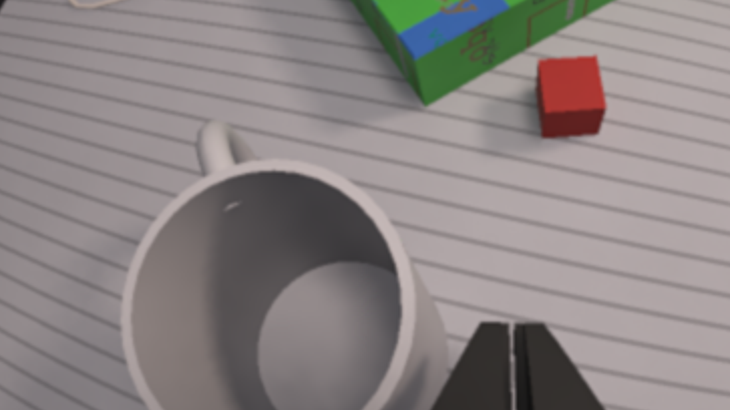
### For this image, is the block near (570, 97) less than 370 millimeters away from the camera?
yes

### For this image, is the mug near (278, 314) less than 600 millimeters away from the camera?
yes

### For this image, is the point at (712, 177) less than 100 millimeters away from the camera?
no

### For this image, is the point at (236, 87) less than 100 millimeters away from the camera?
no

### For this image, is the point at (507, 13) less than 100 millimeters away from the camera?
no

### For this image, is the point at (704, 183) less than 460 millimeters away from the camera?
yes

